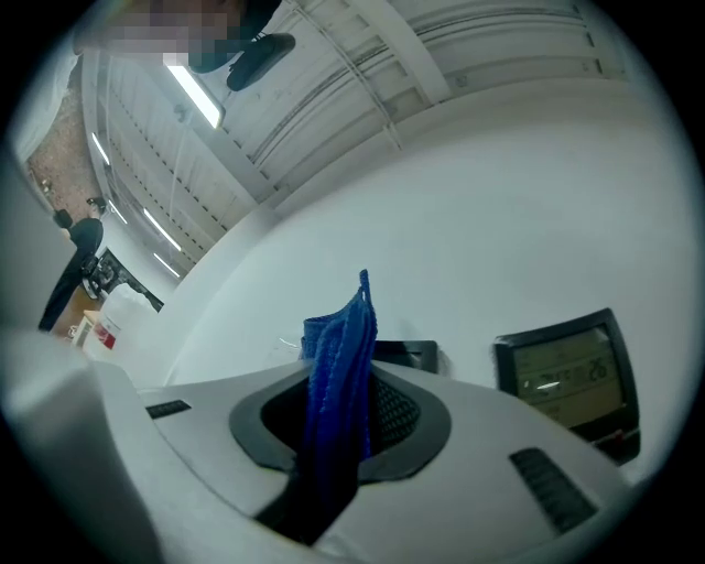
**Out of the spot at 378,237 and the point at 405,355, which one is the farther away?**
spot at 378,237

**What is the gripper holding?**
It is holding a blue cloth.

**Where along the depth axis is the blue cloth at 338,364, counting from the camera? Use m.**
0.078

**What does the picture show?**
A fisheye view from a gripper with a blue cloth at its tip, in front of a plain white surface with a small digital display nearby.

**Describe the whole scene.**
A pale gripper with dark parts is in the foreground with a piece of blue cloth, and a dark-framed digital display sits on the right against a smooth white surface. Above is a white ceiling with beams and long bright lights. At the left edge, a person in dark clothing and some other items can be seen in the background.

